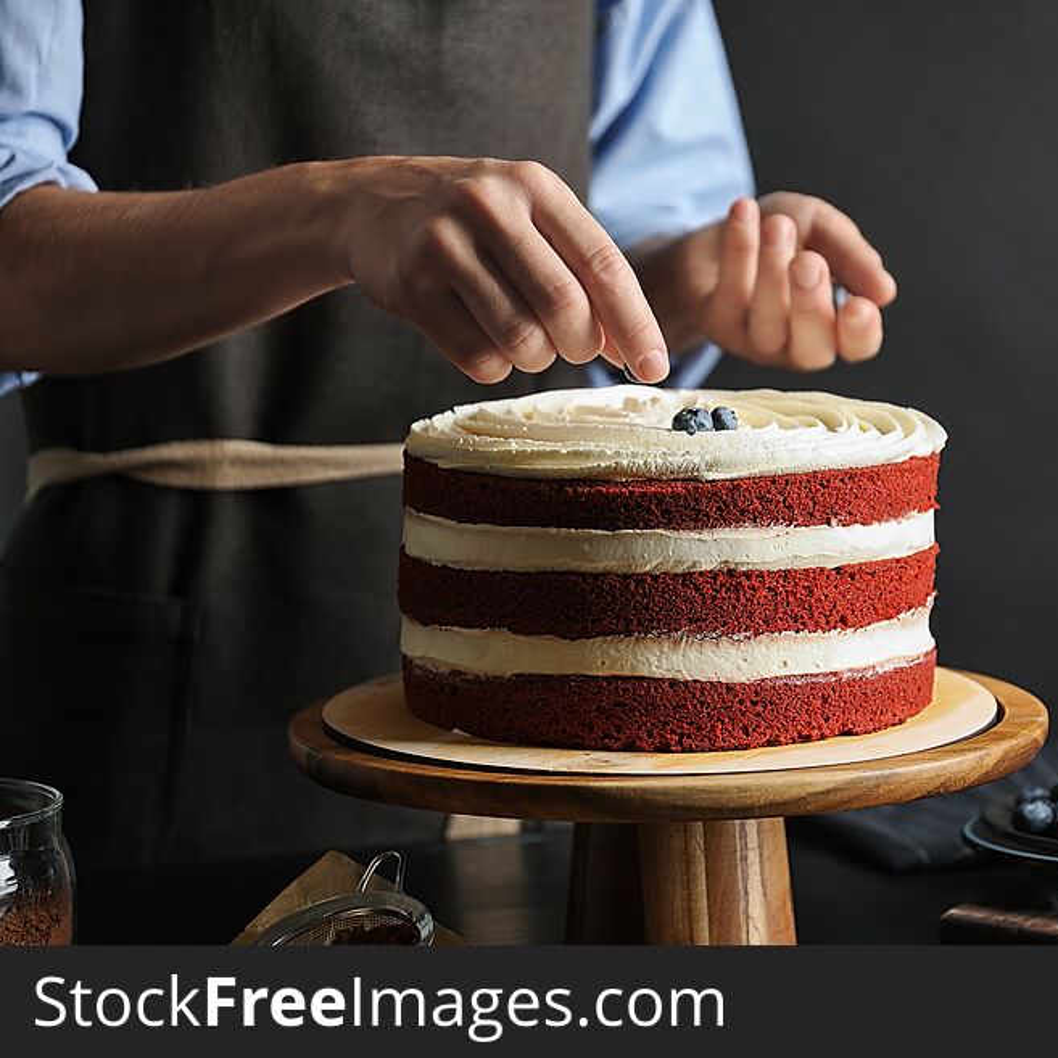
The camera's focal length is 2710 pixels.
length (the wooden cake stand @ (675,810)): 27.2 centimeters
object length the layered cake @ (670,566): 20.4 centimeters
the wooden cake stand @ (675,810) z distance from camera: 95.4 centimeters
